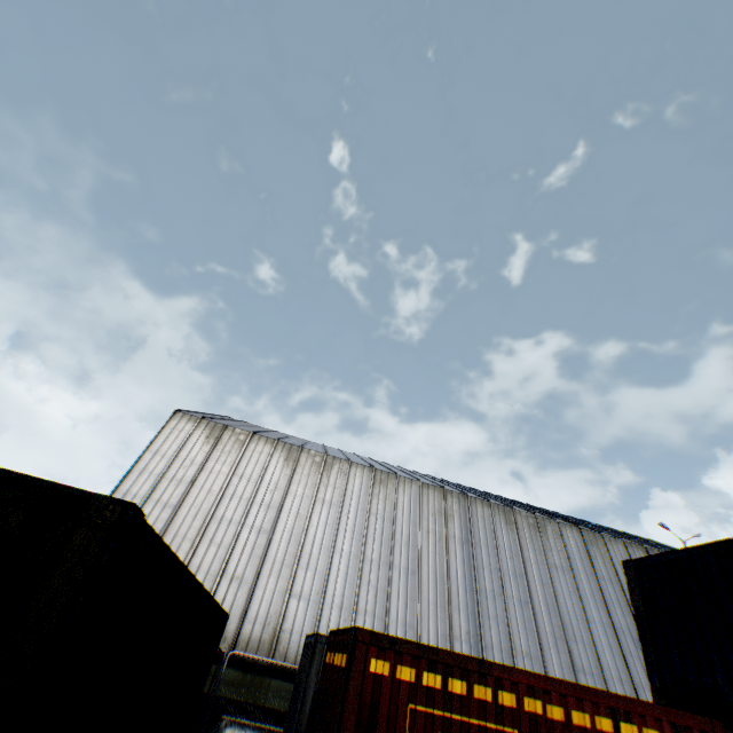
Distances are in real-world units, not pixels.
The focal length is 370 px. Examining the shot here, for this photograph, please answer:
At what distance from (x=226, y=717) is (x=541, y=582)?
15175mm

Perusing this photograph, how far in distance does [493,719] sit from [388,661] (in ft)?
6.12

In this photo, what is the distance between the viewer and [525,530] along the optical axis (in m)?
20.9

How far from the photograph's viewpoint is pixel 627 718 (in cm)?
634

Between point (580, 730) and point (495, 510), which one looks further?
point (495, 510)

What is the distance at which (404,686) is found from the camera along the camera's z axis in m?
5.86

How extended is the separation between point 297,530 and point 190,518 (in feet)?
15.7

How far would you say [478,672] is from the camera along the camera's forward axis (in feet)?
20.3

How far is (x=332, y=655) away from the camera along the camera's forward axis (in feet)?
23.4

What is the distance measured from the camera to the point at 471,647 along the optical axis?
616 inches

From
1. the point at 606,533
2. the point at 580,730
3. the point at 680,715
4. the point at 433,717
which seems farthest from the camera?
the point at 606,533

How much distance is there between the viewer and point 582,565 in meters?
20.2

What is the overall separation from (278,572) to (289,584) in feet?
2.23

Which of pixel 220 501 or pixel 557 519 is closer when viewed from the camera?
pixel 220 501

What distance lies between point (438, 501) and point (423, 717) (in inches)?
611

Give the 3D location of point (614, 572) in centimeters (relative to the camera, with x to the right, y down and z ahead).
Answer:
(1385, 1148, 2047)

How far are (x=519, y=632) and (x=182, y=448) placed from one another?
60.0 feet

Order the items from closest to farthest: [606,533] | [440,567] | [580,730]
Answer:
1. [580,730]
2. [440,567]
3. [606,533]

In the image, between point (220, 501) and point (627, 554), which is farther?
point (627, 554)

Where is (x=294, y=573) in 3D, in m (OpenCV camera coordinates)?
(-3.11, 8.97, 15.90)

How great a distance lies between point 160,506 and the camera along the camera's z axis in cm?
1641

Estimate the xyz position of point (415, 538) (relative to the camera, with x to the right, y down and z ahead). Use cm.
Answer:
(248, 877, 1864)

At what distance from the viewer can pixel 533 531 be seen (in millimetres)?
20953
